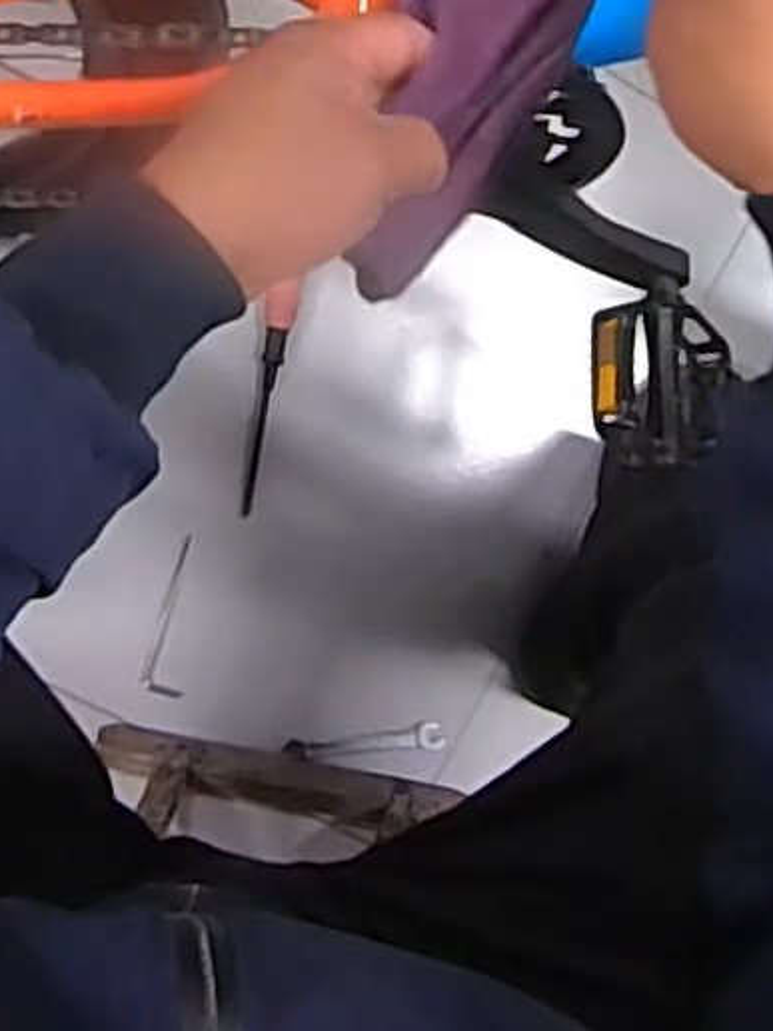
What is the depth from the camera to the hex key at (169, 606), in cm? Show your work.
Edges: (184, 536), (174, 698)
Physical span across the view ≈ 12.1 cm
Span in the image = √((184 − 174)² + (698 − 536)²) = 162 px
Focal length ≈ 1220 px
Distance from the camera = focal length × physical span / span in the image = 1220 × 12.1 / 162 = 91.1 cm
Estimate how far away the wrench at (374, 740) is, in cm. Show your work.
Edges: (281, 747), (447, 737)
Physical span across the view ≈ 12.9 cm
Span in the image = √((447 − 281)² + (747 − 737)²) = 166 px
Distance from the camera = focal length × physical span / span in the image = 1220 × 12.9 / 166 = 94.8 cm
